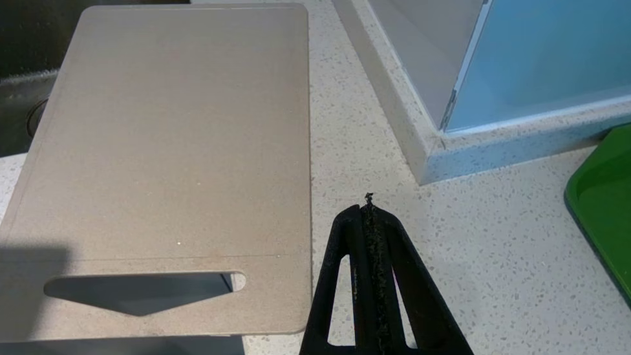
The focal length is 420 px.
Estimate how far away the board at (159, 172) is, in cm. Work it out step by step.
True size: about 25.7 cm
Opposite edges: (19, 175), (309, 170)
Apparent size = sqrt((309 - 19)^2 + (175 - 170)^2) = 290 px
Depth = focal length * true size / apparent size = 420 * 25.7 / 290 = 37.2 cm
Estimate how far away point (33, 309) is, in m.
0.308
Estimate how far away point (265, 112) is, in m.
0.398
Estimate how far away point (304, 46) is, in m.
0.442
